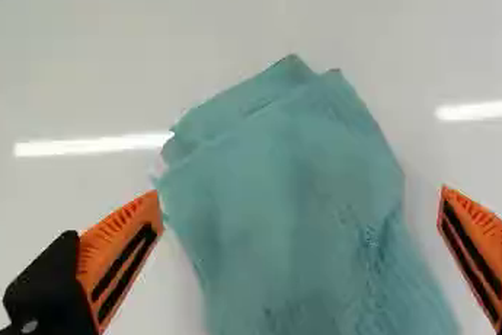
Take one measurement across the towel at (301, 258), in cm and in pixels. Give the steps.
Actual size ≈ 15.9 cm
Opposite edges: (202, 295), (406, 220)
Size in the image = √((406 - 202)² + (295 - 220)²) = 217 px
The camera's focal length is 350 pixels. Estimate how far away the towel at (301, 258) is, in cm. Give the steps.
Distance = focal length × actual size / size in the image = 350 × 15.9 / 217 = 25.6 cm
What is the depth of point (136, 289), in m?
0.256
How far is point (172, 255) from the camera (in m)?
0.265
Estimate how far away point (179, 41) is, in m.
0.368
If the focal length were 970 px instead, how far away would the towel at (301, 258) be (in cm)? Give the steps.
Distance = focal length × actual size / size in the image = 970 × 15.9 / 217 = 71.1 cm
